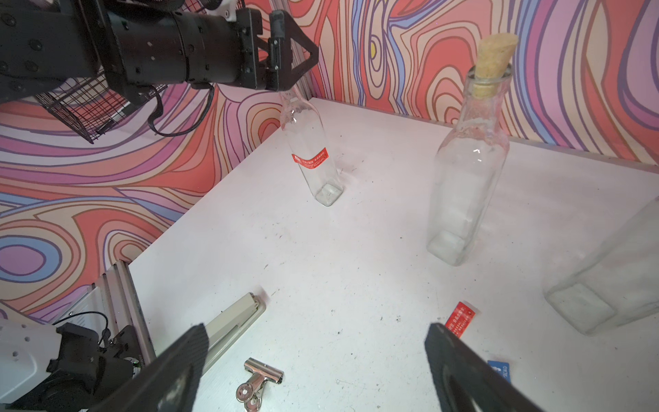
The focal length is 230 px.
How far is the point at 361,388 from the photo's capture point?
0.985 feet

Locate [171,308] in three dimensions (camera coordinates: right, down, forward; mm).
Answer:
(-296, 194, 466)

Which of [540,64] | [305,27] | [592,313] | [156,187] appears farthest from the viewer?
[305,27]

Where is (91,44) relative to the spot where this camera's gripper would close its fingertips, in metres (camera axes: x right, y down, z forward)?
(-0.170, -0.163, 0.078)

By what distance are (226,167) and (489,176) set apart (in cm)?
67.7

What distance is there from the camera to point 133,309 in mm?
491

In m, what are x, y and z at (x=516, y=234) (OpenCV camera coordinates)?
(0.302, 0.041, 0.351)

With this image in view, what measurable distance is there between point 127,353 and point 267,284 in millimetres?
277

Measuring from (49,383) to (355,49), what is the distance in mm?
793

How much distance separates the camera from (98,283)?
0.572 m

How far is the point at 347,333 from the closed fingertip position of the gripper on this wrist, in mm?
281

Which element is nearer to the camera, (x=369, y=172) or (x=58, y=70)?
(x=58, y=70)

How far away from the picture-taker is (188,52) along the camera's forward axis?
215 millimetres

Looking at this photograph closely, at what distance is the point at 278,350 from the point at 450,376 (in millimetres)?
336

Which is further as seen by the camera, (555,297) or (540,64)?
(540,64)

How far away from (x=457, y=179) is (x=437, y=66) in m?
0.377

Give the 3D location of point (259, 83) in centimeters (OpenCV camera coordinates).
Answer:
(-6.4, -12.5, 25.5)

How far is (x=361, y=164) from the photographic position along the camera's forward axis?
0.539 metres

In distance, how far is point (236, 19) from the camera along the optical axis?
0.778 feet

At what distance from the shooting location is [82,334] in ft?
1.108

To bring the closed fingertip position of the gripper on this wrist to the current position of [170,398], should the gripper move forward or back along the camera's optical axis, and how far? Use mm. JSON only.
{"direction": "back", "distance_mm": 19}

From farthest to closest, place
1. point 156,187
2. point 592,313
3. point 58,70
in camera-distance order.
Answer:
point 156,187 → point 592,313 → point 58,70

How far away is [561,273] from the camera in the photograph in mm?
306

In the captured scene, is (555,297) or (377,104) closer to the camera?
(555,297)

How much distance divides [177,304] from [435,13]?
0.732m

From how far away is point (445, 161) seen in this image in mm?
239

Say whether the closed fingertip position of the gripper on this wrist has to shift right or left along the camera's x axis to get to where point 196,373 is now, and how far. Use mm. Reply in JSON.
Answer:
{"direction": "left", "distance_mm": 47}
